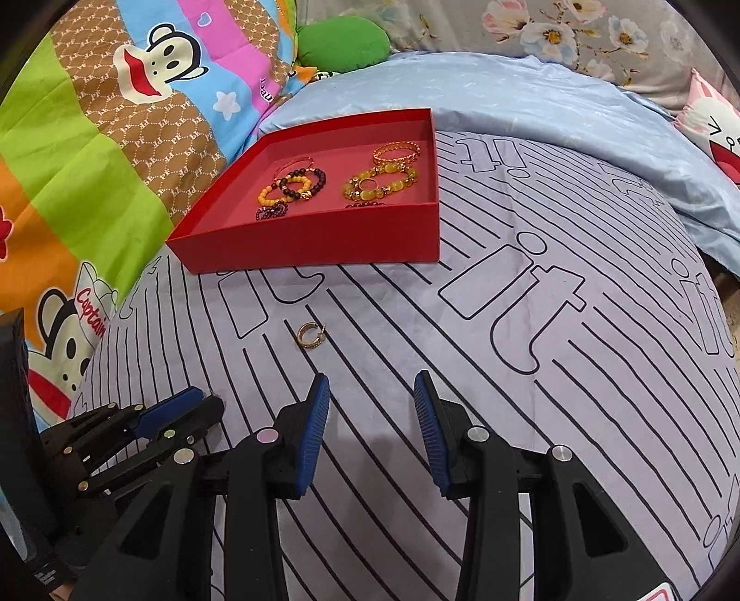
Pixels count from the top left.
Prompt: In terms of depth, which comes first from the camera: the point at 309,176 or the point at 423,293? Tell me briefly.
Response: Should be the point at 423,293.

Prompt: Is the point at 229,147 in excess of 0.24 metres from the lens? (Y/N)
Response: Y

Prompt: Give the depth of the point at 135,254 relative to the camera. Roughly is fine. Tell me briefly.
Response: Maybe 0.28 metres.

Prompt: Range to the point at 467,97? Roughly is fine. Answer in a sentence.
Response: I'd say 0.36 metres.

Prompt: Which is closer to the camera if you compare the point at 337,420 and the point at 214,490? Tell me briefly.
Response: The point at 214,490, I think.

